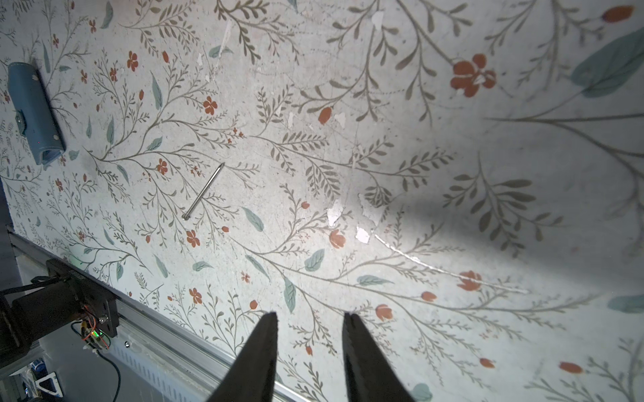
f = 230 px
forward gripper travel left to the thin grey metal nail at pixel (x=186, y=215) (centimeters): 13.1
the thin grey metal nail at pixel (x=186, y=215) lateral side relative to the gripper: left
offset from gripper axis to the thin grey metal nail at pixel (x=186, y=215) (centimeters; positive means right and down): [-12.8, 2.9]
